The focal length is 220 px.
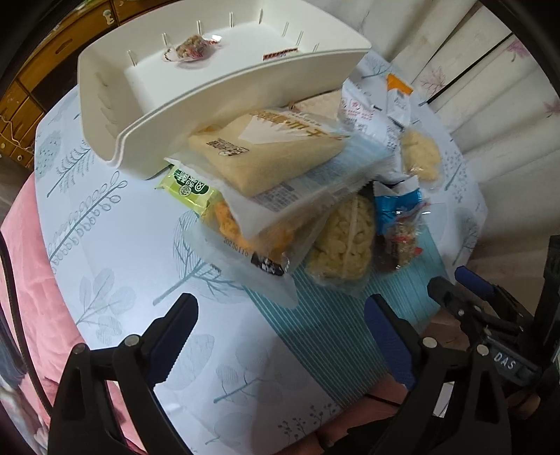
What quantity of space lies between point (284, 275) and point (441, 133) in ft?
1.31

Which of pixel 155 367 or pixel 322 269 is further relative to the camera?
pixel 322 269

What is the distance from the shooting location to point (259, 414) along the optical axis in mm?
174

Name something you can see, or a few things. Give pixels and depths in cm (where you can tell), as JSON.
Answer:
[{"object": "pale puffed-snack bag", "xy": [345, 242], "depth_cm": 18.5}, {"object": "white tray", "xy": [105, 84]}, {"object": "green bar", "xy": [187, 187], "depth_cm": 18.0}, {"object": "small wrapped snack", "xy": [191, 51]}, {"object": "tan packet", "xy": [266, 151], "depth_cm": 12.5}, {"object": "flat packet", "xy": [280, 54]}]

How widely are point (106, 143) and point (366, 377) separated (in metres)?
0.37

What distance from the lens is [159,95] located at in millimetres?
202

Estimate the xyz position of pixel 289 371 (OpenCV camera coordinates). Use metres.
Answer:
(0.010, 0.134, 0.188)

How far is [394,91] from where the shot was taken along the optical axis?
25.3cm

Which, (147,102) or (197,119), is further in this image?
(147,102)

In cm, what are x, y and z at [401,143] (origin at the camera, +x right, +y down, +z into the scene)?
(16.8, -12.9, 24.5)

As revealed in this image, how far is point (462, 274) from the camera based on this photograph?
0.17 meters

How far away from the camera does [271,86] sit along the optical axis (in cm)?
16.9

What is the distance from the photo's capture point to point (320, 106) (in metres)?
0.22

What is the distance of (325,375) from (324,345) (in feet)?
0.12

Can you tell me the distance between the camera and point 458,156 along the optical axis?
28.7 centimetres

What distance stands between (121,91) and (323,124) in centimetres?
28.8

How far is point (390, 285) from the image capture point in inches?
8.61
